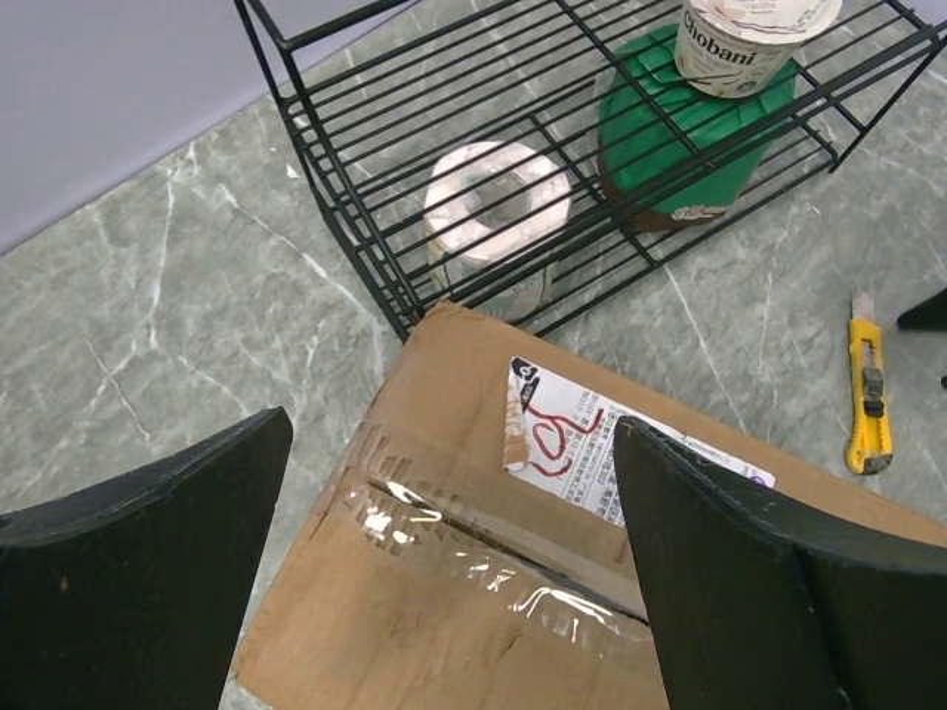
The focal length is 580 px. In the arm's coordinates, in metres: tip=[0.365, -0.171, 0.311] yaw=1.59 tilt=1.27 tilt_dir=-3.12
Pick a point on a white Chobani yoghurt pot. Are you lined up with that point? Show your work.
White Chobani yoghurt pot: at (747, 37)
Where the gripper would land, going straight down: (458, 494)
Offset right in the image ≈ 0.160 m
Offset up in the image ≈ 0.257 m
Image right, in the arm's axes = (cos(yaw), sin(yaw)) = (cos(1.59), sin(1.59)) = (-0.019, 1.000)
Image up, in the arm's axes = (-sin(yaw), cos(yaw)) = (-1.000, -0.019)
Move = offset right × image right + offset up × image up = 0.160 × (-0.019, 1.000) + 0.257 × (-1.000, -0.019) = (-0.260, 0.155) m
New position = tip + move = (0.365, -0.171) + (-0.260, 0.155) = (0.105, -0.016) m
Length of the move = √((-0.260)² + 0.155²) = 0.303 m
Lined up (within 0.02 m)? 0.303 ≥ 0.02, so no
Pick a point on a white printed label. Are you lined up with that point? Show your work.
White printed label: at (592, 444)
Where the gripper would land, going straight down: (458, 494)
Offset right in the image ≈ 0.058 m
Offset up in the image ≈ 0.023 m
Image right, in the arm's axes = (cos(yaw), sin(yaw)) = (cos(1.59), sin(1.59)) = (-0.019, 1.000)
Image up, in the arm's axes = (-sin(yaw), cos(yaw)) = (-1.000, -0.019)
Move = offset right × image right + offset up × image up = 0.058 × (-0.019, 1.000) + 0.023 × (-1.000, -0.019) = (-0.024, 0.058) m
New position = tip + move = (0.365, -0.171) + (-0.024, 0.058) = (0.341, -0.113) m
Length of the move = √((-0.024)² + 0.058²) = 0.063 m
Lined up (within 0.02 m)? 0.063 ≥ 0.02, so no
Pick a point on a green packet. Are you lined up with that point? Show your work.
Green packet: at (688, 133)
Where the gripper would land, going straight down: (458, 494)
Offset right in the image ≈ 0.148 m
Offset up in the image ≈ 0.250 m
Image right, in the arm's axes = (cos(yaw), sin(yaw)) = (cos(1.59), sin(1.59)) = (-0.019, 1.000)
Image up, in the arm's axes = (-sin(yaw), cos(yaw)) = (-1.000, -0.019)
Move = offset right × image right + offset up × image up = 0.148 × (-0.019, 1.000) + 0.250 × (-1.000, -0.019) = (-0.253, 0.143) m
New position = tip + move = (0.365, -0.171) + (-0.253, 0.143) = (0.112, -0.028) m
Length of the move = √((-0.253)² + 0.143²) = 0.291 m
Lined up (within 0.02 m)? 0.291 ≥ 0.02, so no
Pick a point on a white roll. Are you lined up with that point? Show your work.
White roll: at (496, 200)
Where the gripper would land, going straight down: (458, 494)
Offset right in the image ≈ 0.019 m
Offset up in the image ≈ 0.208 m
Image right, in the arm's axes = (cos(yaw), sin(yaw)) = (cos(1.59), sin(1.59)) = (-0.019, 1.000)
Image up, in the arm's axes = (-sin(yaw), cos(yaw)) = (-1.000, -0.019)
Move = offset right × image right + offset up × image up = 0.019 × (-0.019, 1.000) + 0.208 × (-1.000, -0.019) = (-0.208, 0.015) m
New position = tip + move = (0.365, -0.171) + (-0.208, 0.015) = (0.157, -0.156) m
Length of the move = √((-0.208)² + 0.015²) = 0.209 m
Lined up (within 0.02 m)? 0.209 ≥ 0.02, so no
